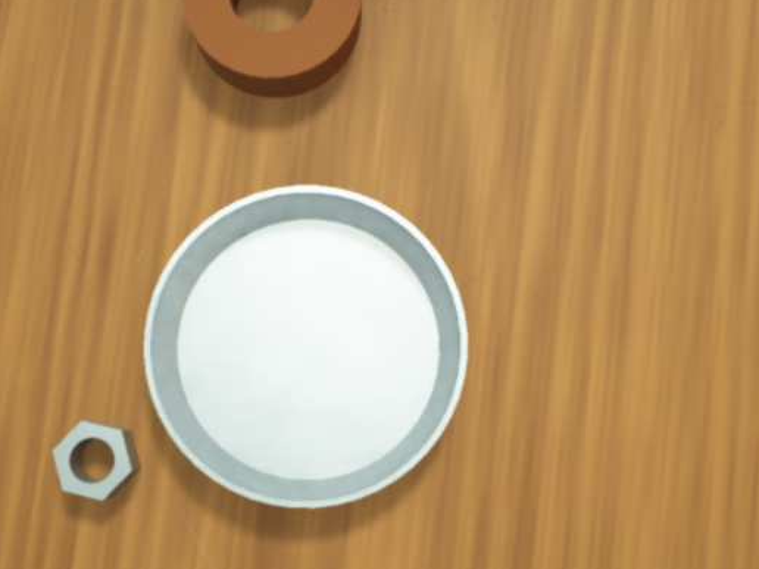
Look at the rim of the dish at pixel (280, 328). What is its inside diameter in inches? about 4.4 inches
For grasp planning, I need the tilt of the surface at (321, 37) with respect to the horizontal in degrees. about 0 deg
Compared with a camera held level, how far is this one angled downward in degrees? about 80 deg
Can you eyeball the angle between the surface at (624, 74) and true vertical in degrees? about 90 deg
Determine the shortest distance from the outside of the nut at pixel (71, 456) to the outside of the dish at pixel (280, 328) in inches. about 0.6 inches
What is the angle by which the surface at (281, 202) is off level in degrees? about 71 deg
